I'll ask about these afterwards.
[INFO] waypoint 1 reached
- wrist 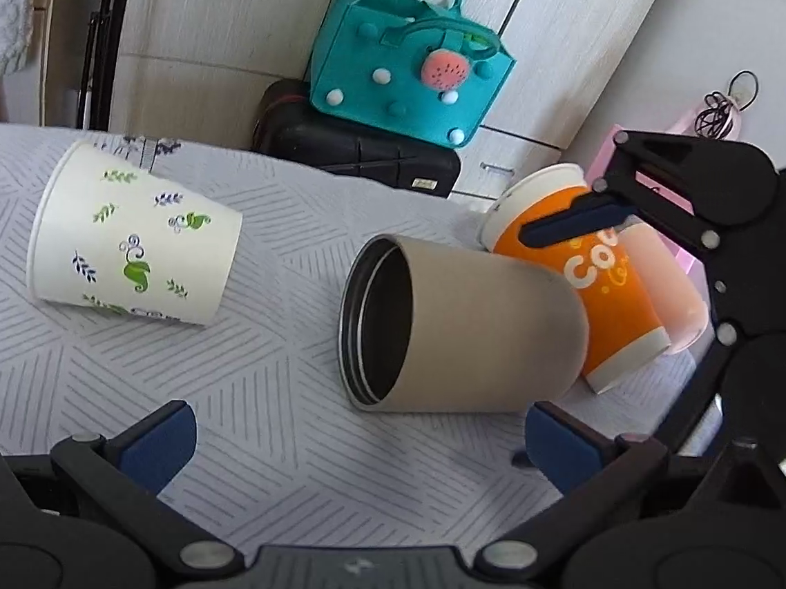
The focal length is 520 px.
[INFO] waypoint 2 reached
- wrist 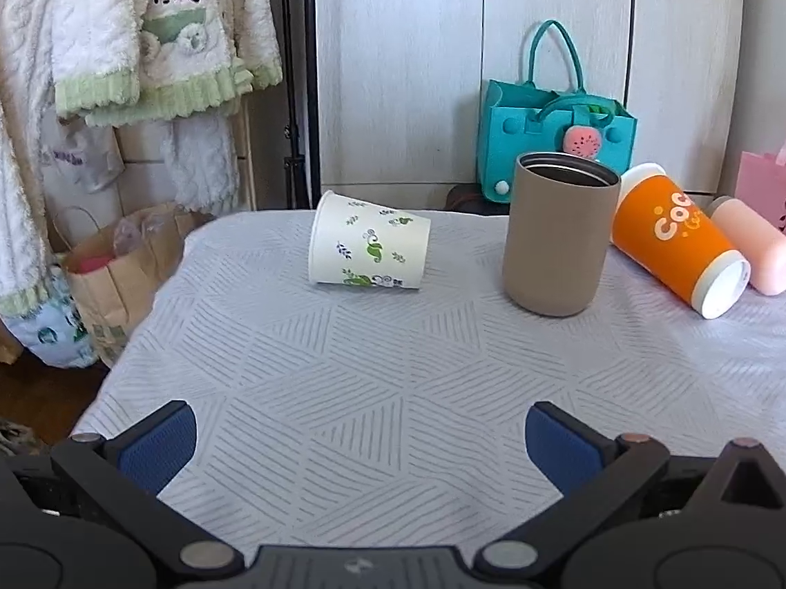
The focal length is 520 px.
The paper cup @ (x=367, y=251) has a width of 8.1 centimetres.
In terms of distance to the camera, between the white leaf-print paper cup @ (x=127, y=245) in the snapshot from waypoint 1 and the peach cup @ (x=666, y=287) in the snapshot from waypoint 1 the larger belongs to the peach cup.
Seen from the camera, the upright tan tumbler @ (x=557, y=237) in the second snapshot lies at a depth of 31.6 centimetres.
